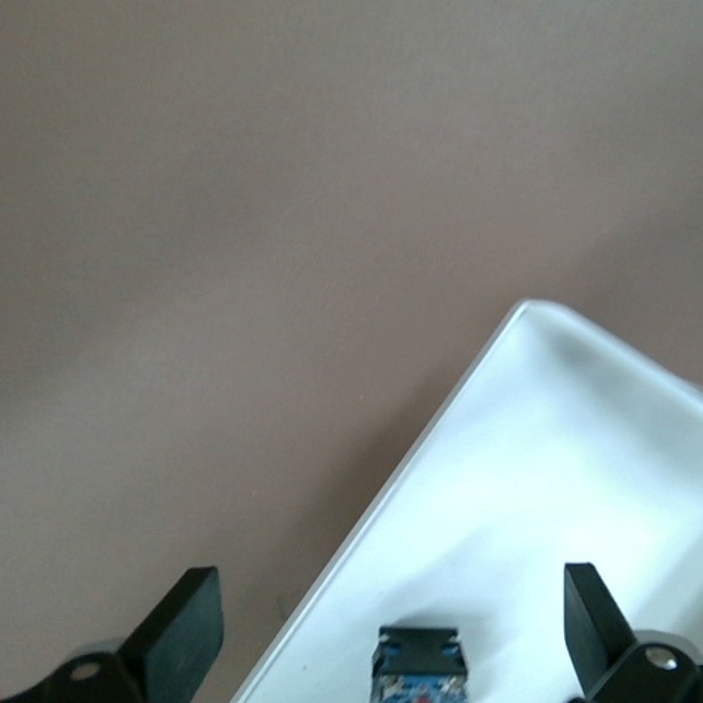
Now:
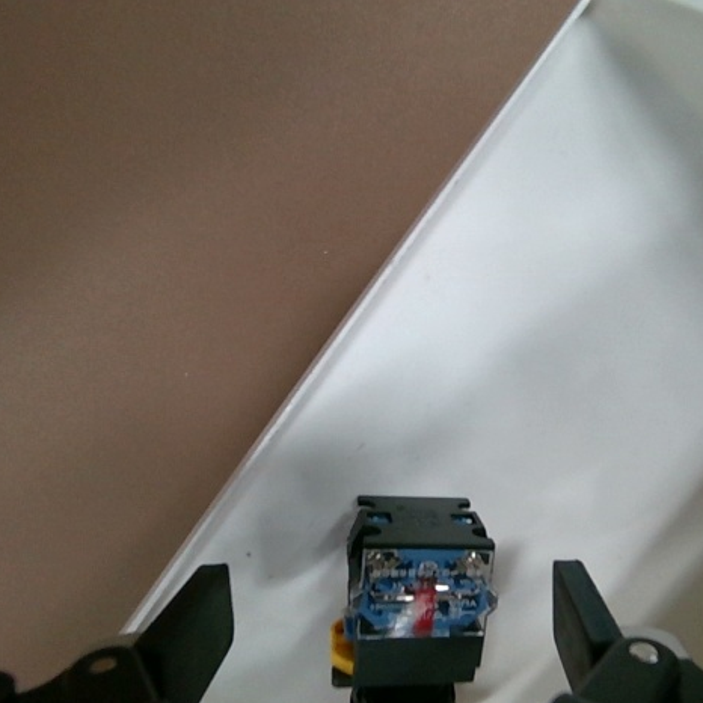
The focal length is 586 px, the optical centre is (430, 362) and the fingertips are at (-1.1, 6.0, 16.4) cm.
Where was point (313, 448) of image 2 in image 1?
[348, 594]
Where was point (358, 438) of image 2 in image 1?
[380, 586]
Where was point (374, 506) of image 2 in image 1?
[390, 636]
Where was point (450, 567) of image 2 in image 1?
[438, 687]
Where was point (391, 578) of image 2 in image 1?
[397, 695]
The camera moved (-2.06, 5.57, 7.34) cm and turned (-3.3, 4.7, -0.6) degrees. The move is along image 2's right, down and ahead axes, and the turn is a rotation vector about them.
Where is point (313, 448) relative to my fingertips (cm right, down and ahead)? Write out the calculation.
Same point in image 1: (348, 594)
Lens distortion: small
Corrected for the turn = (348, 594) rotated by (3.3, -4.7, 0.6) degrees = (298, 558)
Shift in y = 558 - 448 = 110 px
Pixels from centre = 558 - 362 = 196 px
Depth = (focal length × move down - pixels from centre × move ahead) / shift = (586 × 5.57 - 196 × 7.34) / 110 = (3264.02 - 1438.64) / 110 = 1825.38 / 110 = 16.6 cm
Right of the camera = (x - centre x) × depth / focal length = (313 - 430) × 16.6 / 586 = -3.3 cm
Down from the camera = (y - centre y) × depth / focal length = (448 - 362) × 16.6 / 586 = 2.4 cm
Offset = (right, down, depth) - fingertips = (-3.3, 2.4, 16.6) - (-1.1, 6.0, 16.4) = (-2.2, -3.6, 0.2) cm
Between the fingers? no
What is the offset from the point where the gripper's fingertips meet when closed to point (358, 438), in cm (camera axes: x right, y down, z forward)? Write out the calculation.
Same point in image 1: (380, 586)
Lens distortion: small
Corrected for the turn = (380, 586) rotated by (3.3, -4.7, 0.6) degrees = (330, 549)
Shift in y = 549 - 438 = 111 px
Pixels from centre = 549 - 362 = 187 px
Depth = (focal length × move down - pixels from centre × move ahead) / shift = (586 × 5.57 - 187 × 7.34) / 111 = (3264.02 - 1372.58) / 111 = 1891.44 / 111 = 17.0 cm
Right of the camera = (x - centre x) × depth / focal length = (358 - 430) × 17.0 / 586 = -2.1 cm
Down from the camera = (y - centre y) × depth / focal length = (438 - 362) × 17.0 / 586 = 2.2 cm
Offset = (right, down, depth) - fingertips = (-2.1, 2.2, 17.0) - (-1.1, 6.0, 16.4) = (-1.0, -3.8, 0.6) cm
Between the fingers? no
